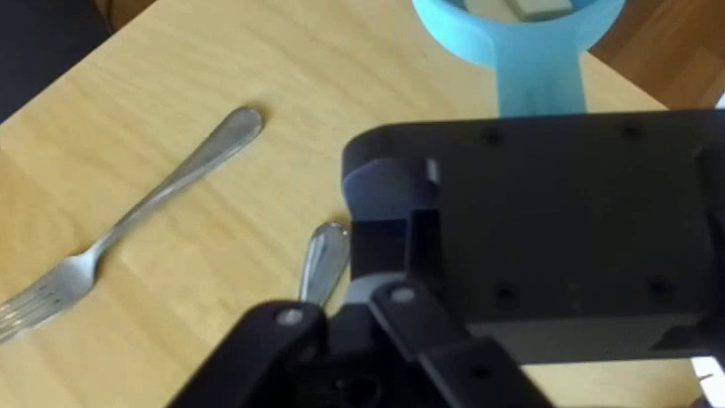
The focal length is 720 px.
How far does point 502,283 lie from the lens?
0.458ft

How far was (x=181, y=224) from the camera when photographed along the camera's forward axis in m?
0.468

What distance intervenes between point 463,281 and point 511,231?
0.049 feet

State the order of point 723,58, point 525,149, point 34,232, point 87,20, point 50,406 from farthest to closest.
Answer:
point 87,20 > point 723,58 > point 34,232 > point 50,406 > point 525,149

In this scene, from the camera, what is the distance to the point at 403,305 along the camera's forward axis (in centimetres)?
12.2

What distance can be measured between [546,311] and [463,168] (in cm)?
3.5

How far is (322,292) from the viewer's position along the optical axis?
0.442m

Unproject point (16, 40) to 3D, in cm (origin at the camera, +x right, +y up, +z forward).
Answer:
(-64.5, 30.8, 141.4)

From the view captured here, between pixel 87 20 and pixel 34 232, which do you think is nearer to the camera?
pixel 34 232

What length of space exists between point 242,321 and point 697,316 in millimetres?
85

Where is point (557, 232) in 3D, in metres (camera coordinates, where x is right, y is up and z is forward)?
(0.039, -0.006, 0.144)

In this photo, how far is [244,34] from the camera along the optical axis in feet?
1.697

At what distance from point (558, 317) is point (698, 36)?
4.587 ft

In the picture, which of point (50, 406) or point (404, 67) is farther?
point (404, 67)

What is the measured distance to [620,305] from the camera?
0.136 metres

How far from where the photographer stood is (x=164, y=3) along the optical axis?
52.9 cm

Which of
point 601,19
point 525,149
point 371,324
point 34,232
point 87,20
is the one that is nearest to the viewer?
point 371,324

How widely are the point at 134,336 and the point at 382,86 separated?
0.729 ft

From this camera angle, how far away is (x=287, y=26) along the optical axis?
51.8cm

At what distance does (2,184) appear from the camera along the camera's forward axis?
48.4 centimetres

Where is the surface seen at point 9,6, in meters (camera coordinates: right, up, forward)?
(-0.672, 0.381, 1.443)

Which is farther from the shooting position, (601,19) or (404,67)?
(404,67)
